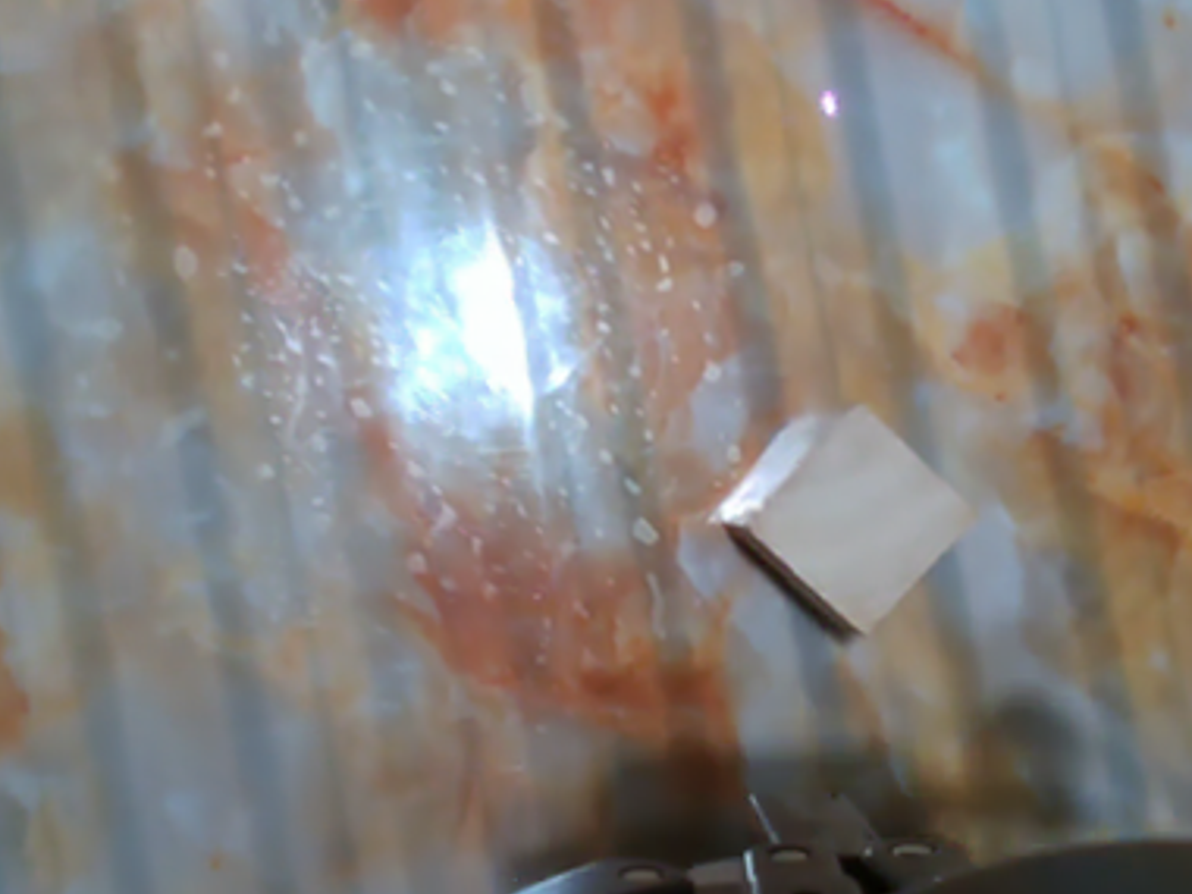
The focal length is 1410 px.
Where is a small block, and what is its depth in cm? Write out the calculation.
Pixel: (839, 509)
Edge pixels: (781, 578), (906, 446)
Size in the image = √((906 - 781)² + (578 - 446)²) = 182 px
Actual size ≈ 5.2 cm
Depth = focal length · actual size / size in the image = 1410 · 5.2 / 182 = 40.3 cm
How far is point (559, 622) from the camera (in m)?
0.455
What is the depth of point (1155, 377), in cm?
45.9
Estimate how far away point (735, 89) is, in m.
0.457
